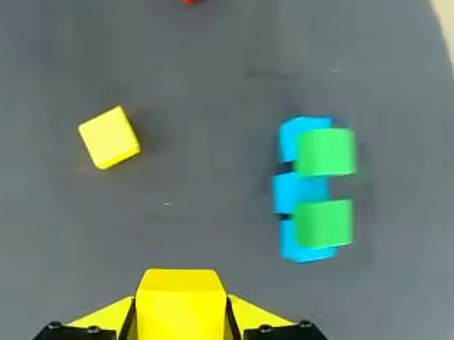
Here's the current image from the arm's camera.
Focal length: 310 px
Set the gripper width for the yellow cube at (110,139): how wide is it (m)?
0.032 metres

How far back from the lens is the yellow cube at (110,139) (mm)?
188 millimetres

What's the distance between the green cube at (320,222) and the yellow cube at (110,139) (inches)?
5.6 inches

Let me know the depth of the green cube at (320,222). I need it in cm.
17.7 centimetres

